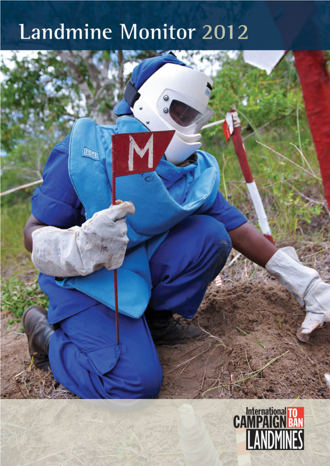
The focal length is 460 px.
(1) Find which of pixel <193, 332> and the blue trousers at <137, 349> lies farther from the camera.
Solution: Pixel <193, 332> lies farther out.
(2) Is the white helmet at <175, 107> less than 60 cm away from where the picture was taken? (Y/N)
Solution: N
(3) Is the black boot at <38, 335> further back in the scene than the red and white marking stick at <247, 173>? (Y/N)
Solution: N
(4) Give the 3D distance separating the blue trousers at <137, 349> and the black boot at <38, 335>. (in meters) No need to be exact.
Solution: 0.37 m or so.
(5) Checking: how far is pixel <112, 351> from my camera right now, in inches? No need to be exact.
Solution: Depth: 53 in.
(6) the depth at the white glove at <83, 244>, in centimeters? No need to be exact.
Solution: Looks like 123 cm.
